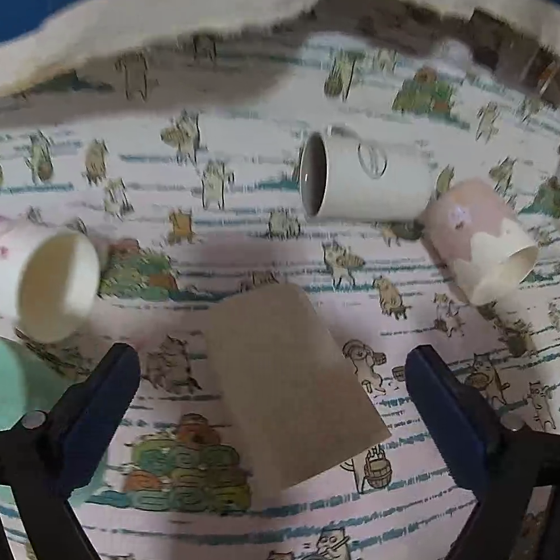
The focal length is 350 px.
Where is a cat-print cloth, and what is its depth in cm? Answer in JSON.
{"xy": [214, 540], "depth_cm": 14.5}
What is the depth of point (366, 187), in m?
0.287
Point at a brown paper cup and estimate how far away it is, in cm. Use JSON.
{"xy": [288, 381], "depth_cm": 15.5}
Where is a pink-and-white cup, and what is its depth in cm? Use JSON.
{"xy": [479, 240], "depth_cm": 24.8}
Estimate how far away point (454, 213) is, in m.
0.273
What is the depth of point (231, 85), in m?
0.299
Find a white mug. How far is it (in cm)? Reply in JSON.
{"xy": [362, 177], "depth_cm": 28.3}
